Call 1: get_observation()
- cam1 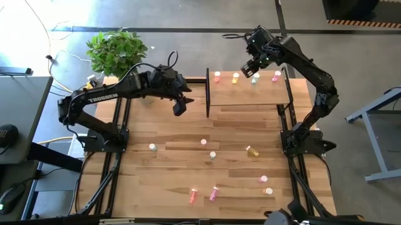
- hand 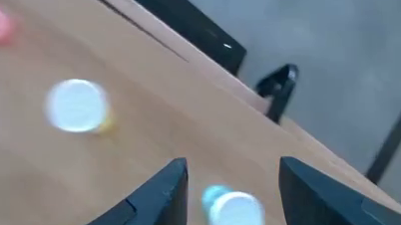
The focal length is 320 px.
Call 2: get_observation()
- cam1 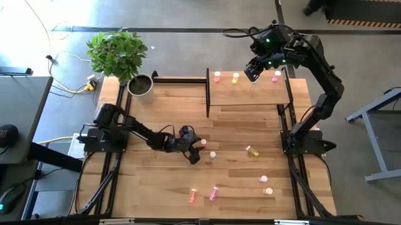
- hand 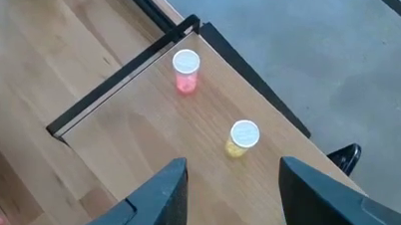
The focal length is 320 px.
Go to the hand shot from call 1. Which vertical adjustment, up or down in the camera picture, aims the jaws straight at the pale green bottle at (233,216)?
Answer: down
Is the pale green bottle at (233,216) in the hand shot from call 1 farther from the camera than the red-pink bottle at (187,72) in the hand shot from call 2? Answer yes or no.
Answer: no
